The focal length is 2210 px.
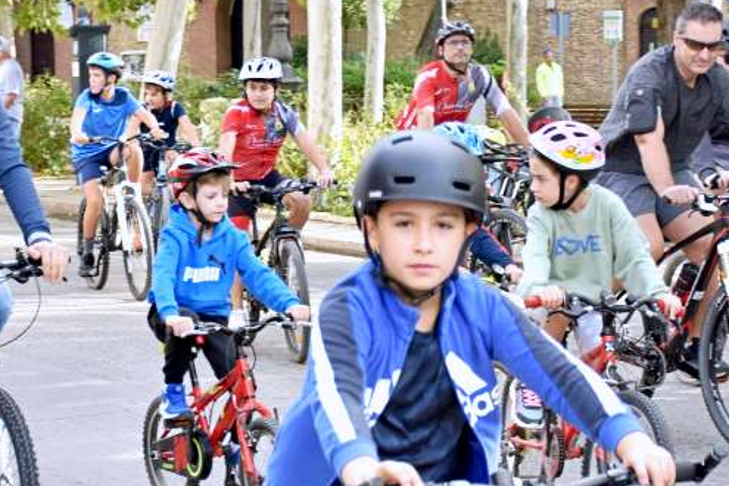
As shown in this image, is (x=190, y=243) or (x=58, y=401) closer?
(x=190, y=243)

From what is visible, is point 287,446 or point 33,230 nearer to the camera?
point 287,446

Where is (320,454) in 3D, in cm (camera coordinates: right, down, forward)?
(-8, 37, 386)

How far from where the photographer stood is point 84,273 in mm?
17509

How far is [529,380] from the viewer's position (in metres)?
3.81

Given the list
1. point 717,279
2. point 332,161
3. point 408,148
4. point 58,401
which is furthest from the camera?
point 332,161

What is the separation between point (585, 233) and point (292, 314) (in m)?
1.16

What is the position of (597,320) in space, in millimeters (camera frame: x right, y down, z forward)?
(871, 290, 8279)

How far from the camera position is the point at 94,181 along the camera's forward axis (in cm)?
1722

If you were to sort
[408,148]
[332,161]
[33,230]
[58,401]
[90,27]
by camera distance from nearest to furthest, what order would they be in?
[408,148] → [33,230] → [58,401] → [332,161] → [90,27]

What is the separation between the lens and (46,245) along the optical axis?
704 centimetres

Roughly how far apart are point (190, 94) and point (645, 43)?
2262 cm

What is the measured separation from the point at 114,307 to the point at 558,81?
2646cm

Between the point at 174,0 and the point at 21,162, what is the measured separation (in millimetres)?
21607

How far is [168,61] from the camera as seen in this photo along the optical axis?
1138 inches

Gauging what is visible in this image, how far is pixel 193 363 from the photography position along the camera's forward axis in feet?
27.7

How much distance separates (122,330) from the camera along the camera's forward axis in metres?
14.4

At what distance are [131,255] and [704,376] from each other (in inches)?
302

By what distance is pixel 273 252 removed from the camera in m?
13.0

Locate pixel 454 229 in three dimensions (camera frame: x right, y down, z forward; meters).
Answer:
(0.15, -0.02, 3.79)

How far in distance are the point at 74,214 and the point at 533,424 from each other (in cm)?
1778

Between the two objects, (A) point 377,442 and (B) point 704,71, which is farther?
(B) point 704,71

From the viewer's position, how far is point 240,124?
13.6 m
